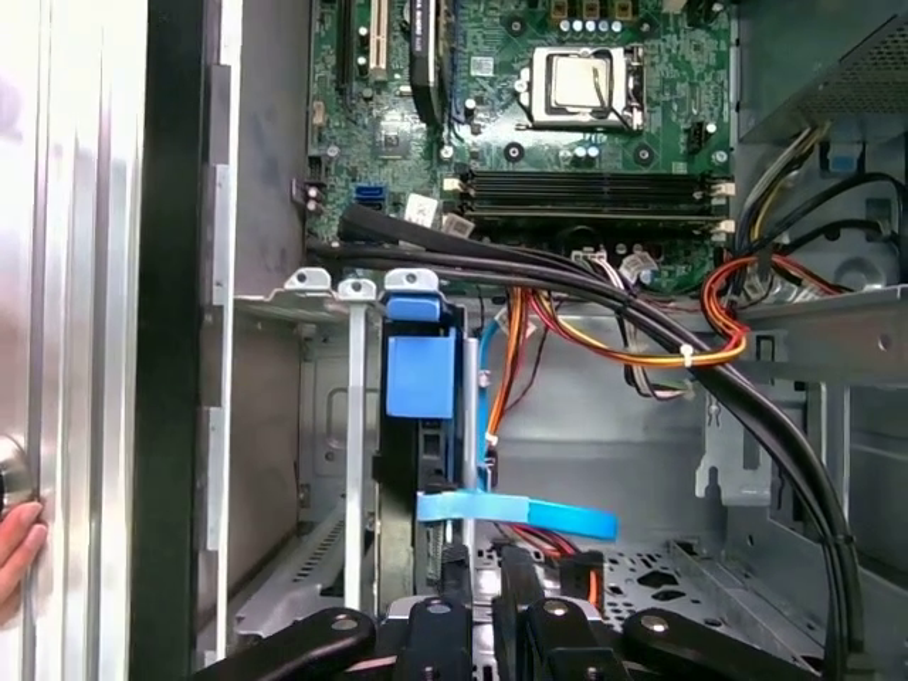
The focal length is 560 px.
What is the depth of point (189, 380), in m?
0.167
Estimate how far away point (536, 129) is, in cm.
32.3
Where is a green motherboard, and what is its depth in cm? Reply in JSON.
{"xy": [371, 141], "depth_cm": 32.6}
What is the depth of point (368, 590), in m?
0.187
